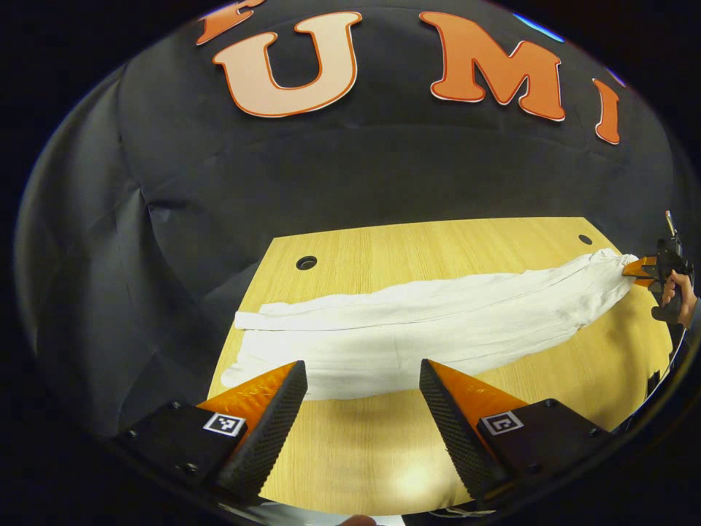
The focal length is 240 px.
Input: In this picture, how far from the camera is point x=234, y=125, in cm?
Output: About 38.7 centimetres.
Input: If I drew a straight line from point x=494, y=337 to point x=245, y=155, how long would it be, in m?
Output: About 0.645 metres.
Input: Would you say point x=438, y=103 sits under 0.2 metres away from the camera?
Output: No.
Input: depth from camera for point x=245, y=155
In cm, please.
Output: About 45.5 centimetres.
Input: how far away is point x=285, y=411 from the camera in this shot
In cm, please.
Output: About 9.8 centimetres.
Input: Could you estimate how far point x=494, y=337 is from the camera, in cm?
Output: About 28.6 centimetres.
